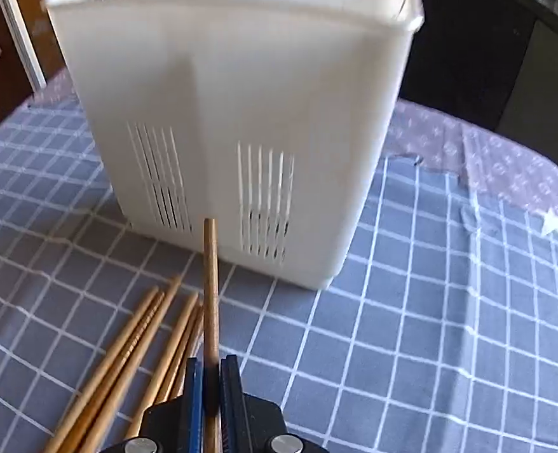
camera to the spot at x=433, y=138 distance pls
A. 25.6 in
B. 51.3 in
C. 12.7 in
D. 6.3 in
C. 12.7 in
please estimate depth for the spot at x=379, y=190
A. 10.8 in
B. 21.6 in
A. 10.8 in
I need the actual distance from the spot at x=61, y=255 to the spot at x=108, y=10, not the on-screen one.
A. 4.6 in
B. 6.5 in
B. 6.5 in
